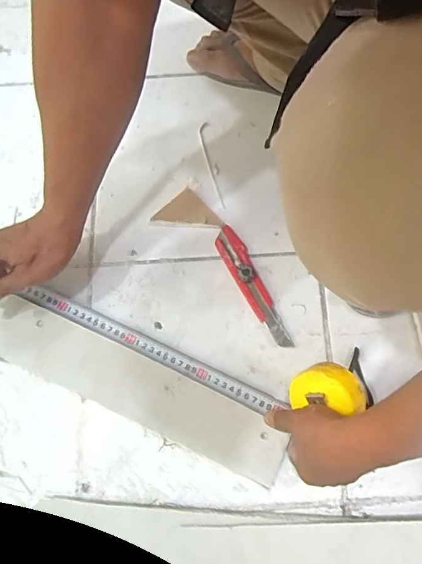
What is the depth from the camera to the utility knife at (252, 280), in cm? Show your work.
Opposite edges: (221, 226), (288, 347)
Real size across the line of sight ≈ 17.5 cm
Apparent size = √((288 − 221)² + (347 − 226)²) = 138 px
Focal length ≈ 420 px
Distance = focal length × real size ÷ apparent size = 420 × 17.5 ÷ 138 = 53.3 cm
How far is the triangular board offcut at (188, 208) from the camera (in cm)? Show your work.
Opposite edges: (150, 218), (224, 224)
Real size across the line of sight ≈ 9.9 cm
Apparent size = √((224 − 150)² + (224 − 218)²) = 74 px
Distance = focal length × real size ÷ apparent size = 420 × 9.9 ÷ 74 = 56.2 cm
